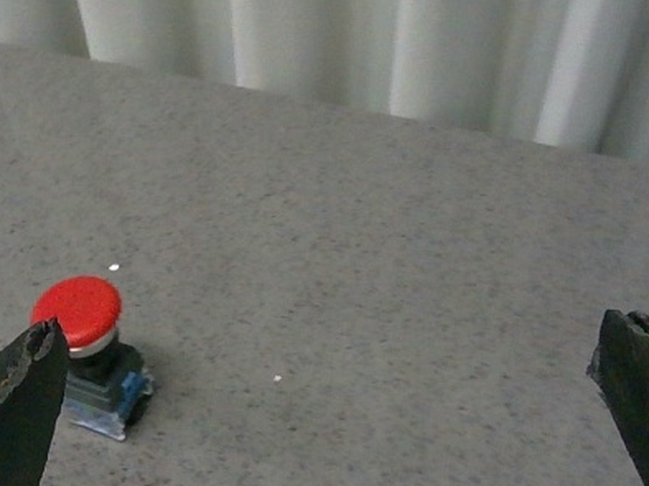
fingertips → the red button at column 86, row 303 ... 20 centimeters
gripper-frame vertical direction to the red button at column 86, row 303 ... down
